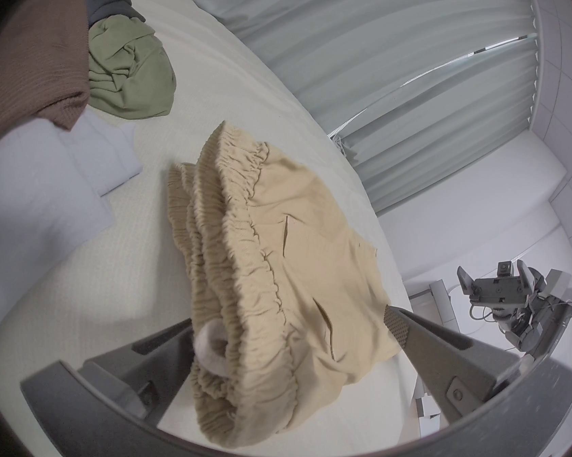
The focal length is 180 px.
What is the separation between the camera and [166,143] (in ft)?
0.406

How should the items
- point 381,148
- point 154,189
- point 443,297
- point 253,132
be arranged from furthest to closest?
point 443,297
point 381,148
point 253,132
point 154,189

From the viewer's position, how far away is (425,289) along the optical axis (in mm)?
1835

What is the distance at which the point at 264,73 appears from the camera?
555mm

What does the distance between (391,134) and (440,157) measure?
2.413ft

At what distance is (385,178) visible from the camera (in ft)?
5.065

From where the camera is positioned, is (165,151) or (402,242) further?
(402,242)

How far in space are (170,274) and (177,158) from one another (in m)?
0.094

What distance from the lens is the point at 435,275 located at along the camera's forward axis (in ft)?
5.784

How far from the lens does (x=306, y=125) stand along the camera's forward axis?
64.6cm

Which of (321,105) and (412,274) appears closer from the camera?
(321,105)

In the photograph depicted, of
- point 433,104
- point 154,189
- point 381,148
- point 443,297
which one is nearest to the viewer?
point 154,189

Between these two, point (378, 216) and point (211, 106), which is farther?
point (378, 216)

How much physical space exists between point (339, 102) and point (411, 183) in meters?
1.259

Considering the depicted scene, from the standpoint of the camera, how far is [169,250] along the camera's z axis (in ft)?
0.328

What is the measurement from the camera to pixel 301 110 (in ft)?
2.498

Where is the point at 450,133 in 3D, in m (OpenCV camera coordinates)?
(1.500, -0.867, 1.078)

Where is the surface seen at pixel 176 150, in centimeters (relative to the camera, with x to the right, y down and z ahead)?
(-9.4, -6.6, 13.0)

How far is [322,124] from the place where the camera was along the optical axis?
3.654ft

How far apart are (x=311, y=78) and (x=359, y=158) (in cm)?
78.5

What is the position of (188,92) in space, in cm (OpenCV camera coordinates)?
(-12.2, -16.2, 16.5)

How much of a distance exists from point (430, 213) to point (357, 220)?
1800mm

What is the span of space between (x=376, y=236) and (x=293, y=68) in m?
1.025
